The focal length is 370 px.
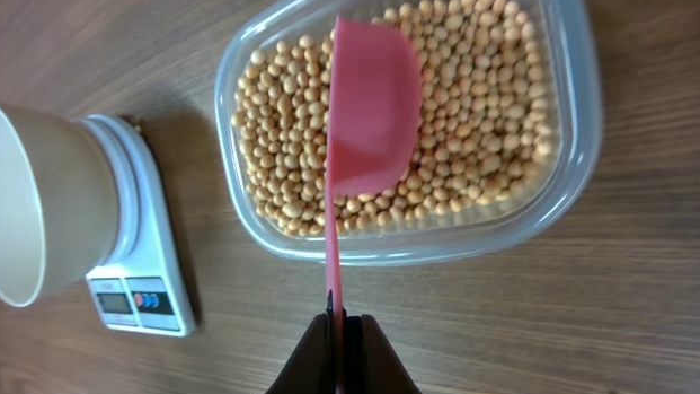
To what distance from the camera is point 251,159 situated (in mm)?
181

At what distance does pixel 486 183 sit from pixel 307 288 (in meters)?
0.159

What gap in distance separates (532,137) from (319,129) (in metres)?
0.091

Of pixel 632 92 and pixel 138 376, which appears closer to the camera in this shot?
pixel 632 92

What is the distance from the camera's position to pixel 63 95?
41.1 centimetres

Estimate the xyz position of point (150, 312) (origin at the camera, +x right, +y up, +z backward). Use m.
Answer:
(-0.194, -0.112, -0.349)

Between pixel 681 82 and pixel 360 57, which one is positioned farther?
pixel 681 82

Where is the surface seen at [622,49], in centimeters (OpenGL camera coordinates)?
(11.8, 6.4, -15.8)

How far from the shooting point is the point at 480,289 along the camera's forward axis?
0.667ft

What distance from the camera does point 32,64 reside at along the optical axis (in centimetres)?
44.2

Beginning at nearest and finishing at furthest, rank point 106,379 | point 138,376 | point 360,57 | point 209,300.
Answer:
point 360,57 → point 209,300 → point 138,376 → point 106,379

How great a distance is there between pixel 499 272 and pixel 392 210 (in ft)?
0.247

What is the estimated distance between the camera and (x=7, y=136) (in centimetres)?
32.1

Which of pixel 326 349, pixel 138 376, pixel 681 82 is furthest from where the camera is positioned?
pixel 138 376

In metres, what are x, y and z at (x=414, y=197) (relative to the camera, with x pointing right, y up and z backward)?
(0.029, 0.000, -0.168)

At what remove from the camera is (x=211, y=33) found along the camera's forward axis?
28.1 centimetres

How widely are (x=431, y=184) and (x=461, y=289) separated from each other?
0.075m

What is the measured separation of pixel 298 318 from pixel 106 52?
1.050ft

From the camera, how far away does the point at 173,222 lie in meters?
0.337

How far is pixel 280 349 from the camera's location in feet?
0.950

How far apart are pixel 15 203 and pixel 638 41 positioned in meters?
0.492

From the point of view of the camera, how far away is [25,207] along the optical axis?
1.154 ft

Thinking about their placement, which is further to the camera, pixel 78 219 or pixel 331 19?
pixel 78 219
